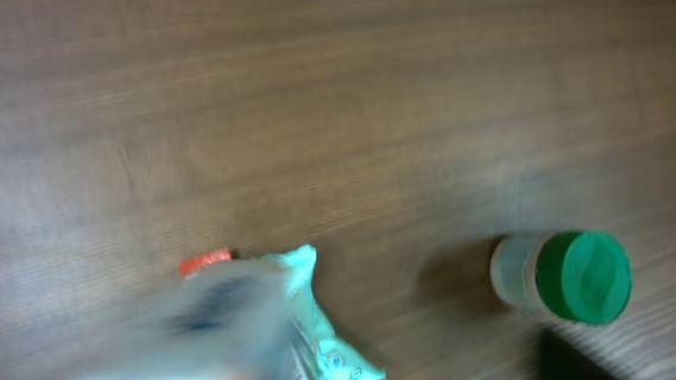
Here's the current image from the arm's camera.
Describe the move, relative to the hand, that would put the fingertips at the green packet near (336, 374). -> left 27 mm, then down 130 mm, then forward 103 mm
